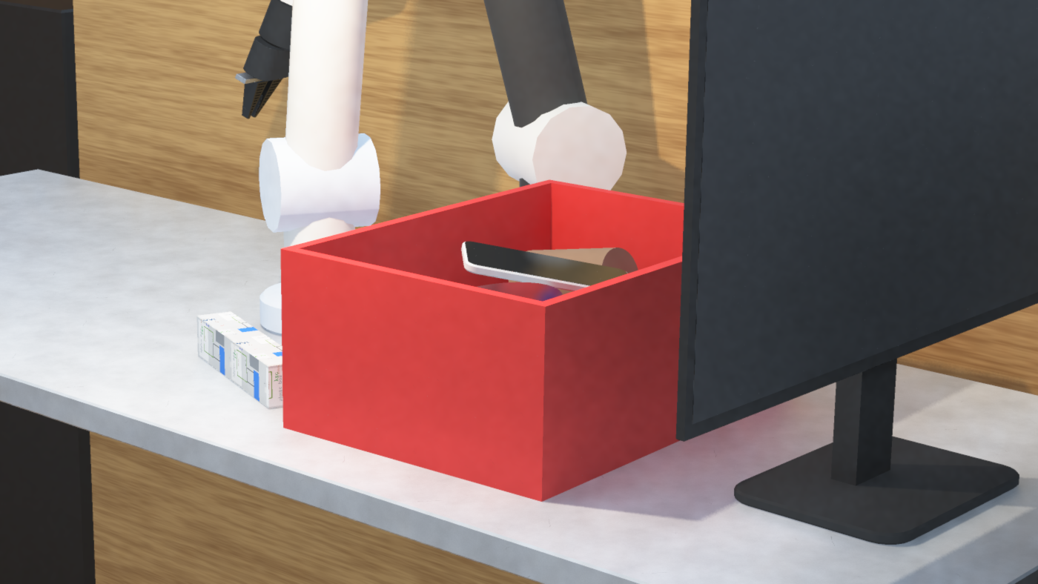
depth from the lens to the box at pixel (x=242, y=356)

6.9 ft.

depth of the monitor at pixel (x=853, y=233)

5.7 ft.

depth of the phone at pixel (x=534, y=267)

6.6 ft.

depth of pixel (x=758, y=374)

5.5 ft.

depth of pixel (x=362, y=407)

6.3 ft.

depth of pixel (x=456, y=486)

6.1 ft.

